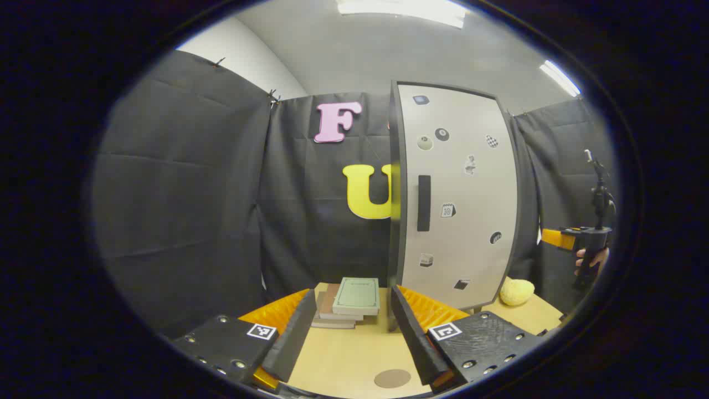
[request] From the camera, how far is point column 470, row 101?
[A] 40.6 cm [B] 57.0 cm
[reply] [A]
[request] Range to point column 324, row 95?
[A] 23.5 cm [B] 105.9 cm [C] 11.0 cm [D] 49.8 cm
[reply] [B]
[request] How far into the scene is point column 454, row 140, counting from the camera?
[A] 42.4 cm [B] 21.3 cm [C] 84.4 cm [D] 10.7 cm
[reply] [A]
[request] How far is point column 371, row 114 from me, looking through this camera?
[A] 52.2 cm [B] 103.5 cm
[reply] [B]
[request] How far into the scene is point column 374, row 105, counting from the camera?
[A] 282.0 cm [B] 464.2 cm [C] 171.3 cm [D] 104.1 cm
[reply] [D]
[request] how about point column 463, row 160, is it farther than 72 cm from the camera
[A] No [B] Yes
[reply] [A]
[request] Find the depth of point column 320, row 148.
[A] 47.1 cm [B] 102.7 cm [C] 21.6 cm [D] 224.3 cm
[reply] [B]
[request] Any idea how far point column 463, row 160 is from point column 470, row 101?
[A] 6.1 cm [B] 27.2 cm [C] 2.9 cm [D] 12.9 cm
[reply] [B]
